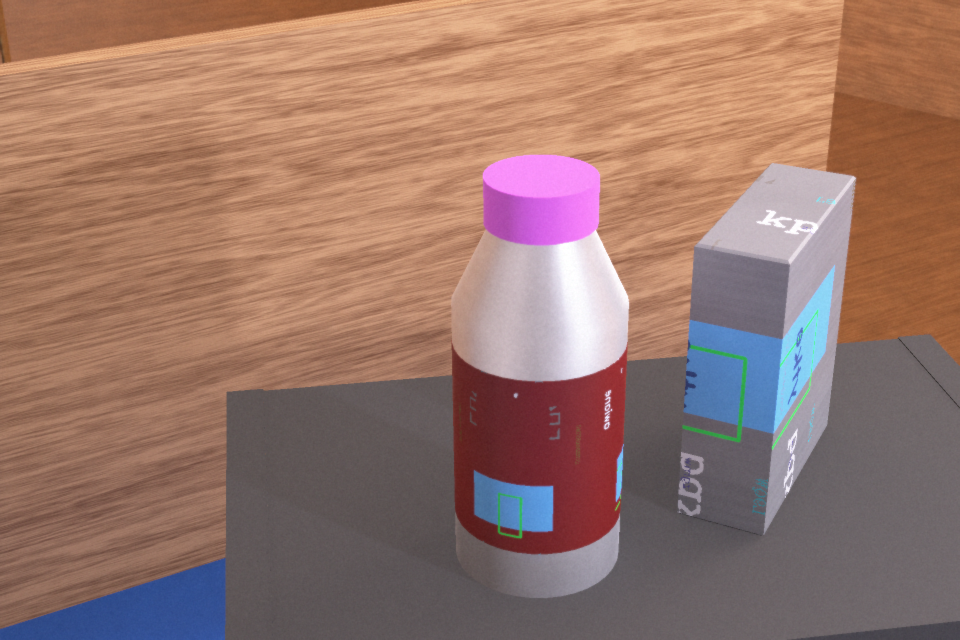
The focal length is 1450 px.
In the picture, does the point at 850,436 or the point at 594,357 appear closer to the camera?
the point at 594,357

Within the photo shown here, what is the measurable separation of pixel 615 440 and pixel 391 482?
0.301 feet

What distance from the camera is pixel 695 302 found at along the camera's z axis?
0.407 metres

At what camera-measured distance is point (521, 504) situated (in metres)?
0.391

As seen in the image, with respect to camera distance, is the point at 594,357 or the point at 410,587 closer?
the point at 594,357

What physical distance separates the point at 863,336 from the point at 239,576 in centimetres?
220.3

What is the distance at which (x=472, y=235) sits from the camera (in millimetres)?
889

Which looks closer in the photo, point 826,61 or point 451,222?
point 451,222

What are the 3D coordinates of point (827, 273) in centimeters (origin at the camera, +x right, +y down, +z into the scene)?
(10.4, -1.4, 43.5)

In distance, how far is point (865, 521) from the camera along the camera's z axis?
43.6 cm

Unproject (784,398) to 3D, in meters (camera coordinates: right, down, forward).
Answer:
(0.087, 0.023, 0.417)

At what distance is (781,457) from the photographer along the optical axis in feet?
1.409

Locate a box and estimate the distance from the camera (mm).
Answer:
(762,344), 403 mm

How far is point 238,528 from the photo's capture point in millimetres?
435

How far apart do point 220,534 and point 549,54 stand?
352mm

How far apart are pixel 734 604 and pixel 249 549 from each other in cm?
14.1

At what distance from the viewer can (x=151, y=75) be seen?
0.748 m

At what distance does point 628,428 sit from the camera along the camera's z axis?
19.11 inches
